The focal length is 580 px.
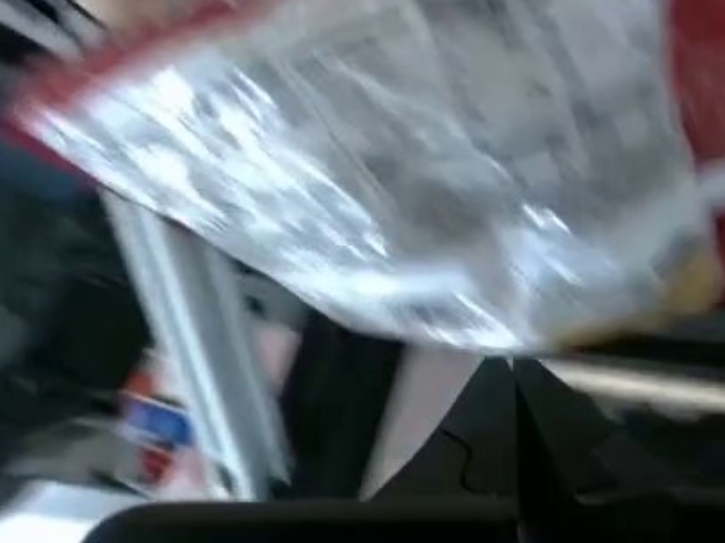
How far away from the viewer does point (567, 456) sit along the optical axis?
0.07 metres

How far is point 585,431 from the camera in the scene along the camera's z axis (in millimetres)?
70

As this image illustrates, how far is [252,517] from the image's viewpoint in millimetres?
35

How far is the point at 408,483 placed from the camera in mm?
61

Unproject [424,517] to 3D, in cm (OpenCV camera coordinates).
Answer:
(0.4, 1.5, 3.5)

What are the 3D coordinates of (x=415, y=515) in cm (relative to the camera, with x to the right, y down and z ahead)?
(0.3, 1.5, 3.4)

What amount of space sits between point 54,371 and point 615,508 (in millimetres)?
349

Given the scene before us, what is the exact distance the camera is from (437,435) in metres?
0.07

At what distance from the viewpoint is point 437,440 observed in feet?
0.23

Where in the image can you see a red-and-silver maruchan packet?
(405, 157)

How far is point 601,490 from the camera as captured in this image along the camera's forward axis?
2.24 inches

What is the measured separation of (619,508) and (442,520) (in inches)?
1.10

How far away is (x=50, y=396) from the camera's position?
1.097 feet
